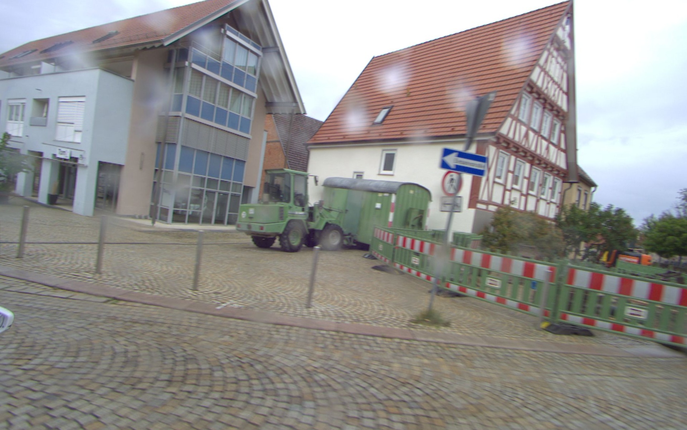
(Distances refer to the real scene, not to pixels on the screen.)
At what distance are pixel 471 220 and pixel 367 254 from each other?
4.51 meters

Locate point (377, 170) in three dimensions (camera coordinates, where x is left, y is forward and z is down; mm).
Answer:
(-1651, 18026, -2659)

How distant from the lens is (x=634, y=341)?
5.58m

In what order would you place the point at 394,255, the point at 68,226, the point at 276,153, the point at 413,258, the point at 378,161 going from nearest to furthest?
the point at 413,258
the point at 394,255
the point at 68,226
the point at 378,161
the point at 276,153

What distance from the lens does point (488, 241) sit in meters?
13.6

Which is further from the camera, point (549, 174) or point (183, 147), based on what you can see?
point (183, 147)

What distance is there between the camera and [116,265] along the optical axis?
6.75 metres

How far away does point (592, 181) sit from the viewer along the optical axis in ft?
76.9

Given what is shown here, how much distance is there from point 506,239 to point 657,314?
5.05m

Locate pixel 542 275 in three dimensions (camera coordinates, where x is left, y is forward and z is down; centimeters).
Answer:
(-330, 589, 81)

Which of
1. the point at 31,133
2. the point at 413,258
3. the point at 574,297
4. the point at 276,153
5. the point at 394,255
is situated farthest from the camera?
the point at 276,153

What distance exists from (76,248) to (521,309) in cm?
962

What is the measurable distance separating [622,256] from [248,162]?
80.3 feet

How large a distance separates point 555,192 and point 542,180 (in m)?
2.32

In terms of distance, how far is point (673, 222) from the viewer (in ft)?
110

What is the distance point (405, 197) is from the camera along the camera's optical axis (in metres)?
12.9

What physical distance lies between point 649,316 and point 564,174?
10.4m

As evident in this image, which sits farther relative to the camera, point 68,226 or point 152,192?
point 152,192

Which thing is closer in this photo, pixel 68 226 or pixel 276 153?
pixel 68 226

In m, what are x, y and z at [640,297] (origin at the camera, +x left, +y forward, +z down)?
(-4.48, 5.36, 1.06)

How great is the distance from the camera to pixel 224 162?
23.0m

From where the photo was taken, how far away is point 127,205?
20219 mm

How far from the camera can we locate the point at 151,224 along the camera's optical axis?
19.7 metres
